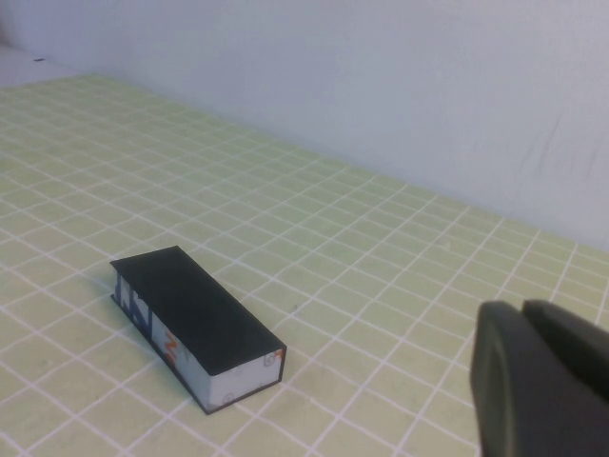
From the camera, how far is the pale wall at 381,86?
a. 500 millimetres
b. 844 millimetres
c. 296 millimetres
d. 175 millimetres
b

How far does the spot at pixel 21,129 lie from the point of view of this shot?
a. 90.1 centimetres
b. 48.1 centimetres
a

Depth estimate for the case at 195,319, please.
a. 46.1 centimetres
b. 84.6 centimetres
a

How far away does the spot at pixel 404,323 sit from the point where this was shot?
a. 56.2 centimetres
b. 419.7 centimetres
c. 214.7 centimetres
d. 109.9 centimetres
a

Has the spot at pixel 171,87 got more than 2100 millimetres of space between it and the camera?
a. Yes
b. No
b

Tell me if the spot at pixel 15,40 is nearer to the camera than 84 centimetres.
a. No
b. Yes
a

